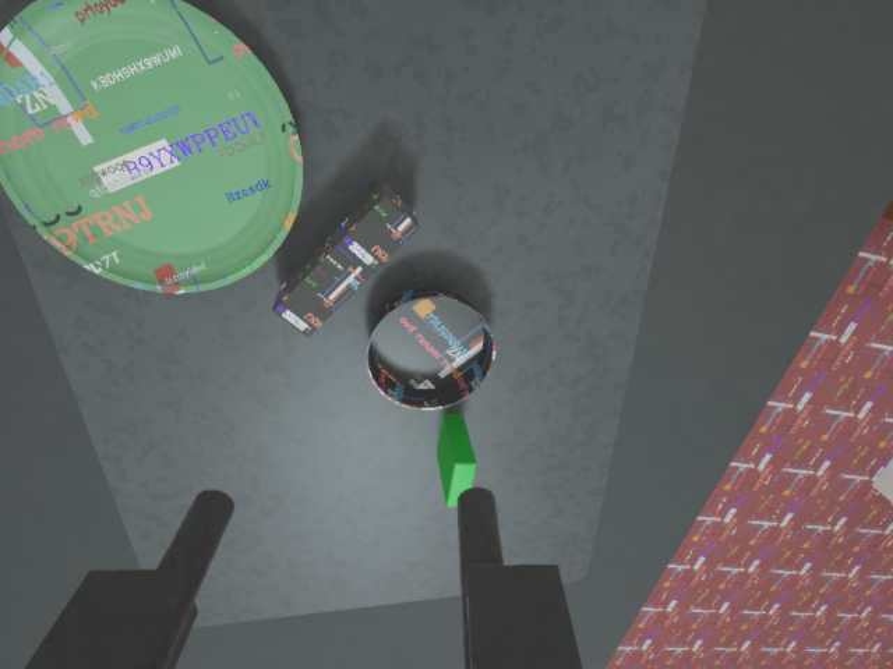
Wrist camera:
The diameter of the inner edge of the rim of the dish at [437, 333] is 8 centimeters.
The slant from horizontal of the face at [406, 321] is 0 degrees.
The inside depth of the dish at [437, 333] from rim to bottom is 2 centimeters.
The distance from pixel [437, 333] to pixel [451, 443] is 8 centimeters.
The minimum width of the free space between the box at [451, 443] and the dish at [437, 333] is 2 centimeters.
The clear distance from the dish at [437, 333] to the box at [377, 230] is 3 centimeters.
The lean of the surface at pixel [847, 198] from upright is 90 degrees.
